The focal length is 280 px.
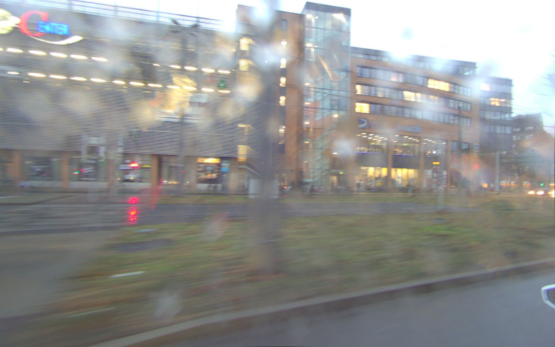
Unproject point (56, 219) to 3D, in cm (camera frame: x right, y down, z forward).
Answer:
(-698, 132, 889)

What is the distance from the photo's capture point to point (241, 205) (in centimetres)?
1512

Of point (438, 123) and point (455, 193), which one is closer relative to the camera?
point (455, 193)

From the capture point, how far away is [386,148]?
53.4 m

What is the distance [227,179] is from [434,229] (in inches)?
1382

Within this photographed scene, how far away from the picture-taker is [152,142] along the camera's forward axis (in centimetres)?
3900

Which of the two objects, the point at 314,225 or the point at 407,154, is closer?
the point at 314,225

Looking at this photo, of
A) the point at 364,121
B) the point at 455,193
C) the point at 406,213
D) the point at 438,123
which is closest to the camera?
the point at 406,213

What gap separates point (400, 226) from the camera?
29.0ft

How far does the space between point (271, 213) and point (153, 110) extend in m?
39.9

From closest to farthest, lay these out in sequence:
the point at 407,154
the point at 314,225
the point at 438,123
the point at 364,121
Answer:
the point at 314,225 < the point at 407,154 < the point at 364,121 < the point at 438,123

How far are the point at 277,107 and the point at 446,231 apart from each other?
631cm

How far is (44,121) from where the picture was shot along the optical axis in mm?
36088

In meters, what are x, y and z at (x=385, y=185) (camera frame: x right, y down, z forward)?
(19.86, 1.76, 53.21)

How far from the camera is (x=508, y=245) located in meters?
6.05

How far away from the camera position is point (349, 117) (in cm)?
5126

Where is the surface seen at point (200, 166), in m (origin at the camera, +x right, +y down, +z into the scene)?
(-11.33, -1.19, 40.54)

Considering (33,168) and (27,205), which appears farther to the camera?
(33,168)

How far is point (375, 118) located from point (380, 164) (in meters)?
8.21

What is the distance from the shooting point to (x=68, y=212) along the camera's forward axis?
10.6 metres

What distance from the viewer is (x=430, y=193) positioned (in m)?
30.1

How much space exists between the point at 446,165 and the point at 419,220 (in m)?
56.6

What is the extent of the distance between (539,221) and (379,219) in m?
5.98
